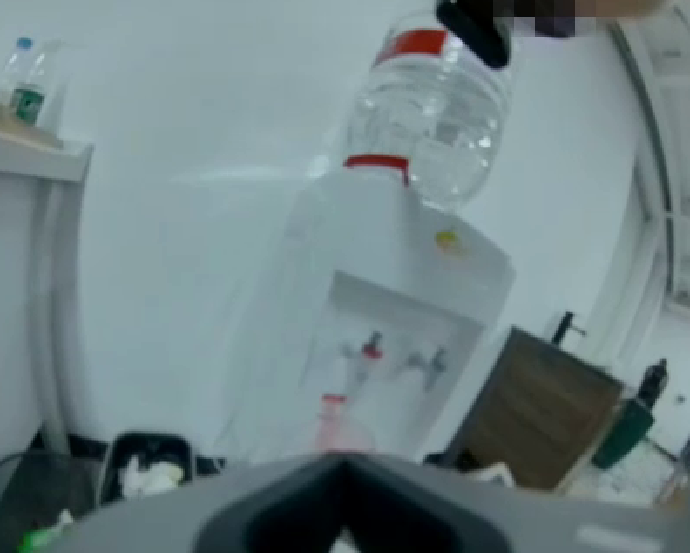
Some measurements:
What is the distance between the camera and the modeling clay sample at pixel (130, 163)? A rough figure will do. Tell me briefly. I can't tell, because I don't see any modeling clay sample.
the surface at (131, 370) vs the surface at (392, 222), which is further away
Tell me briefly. The surface at (131, 370) lies farther out.
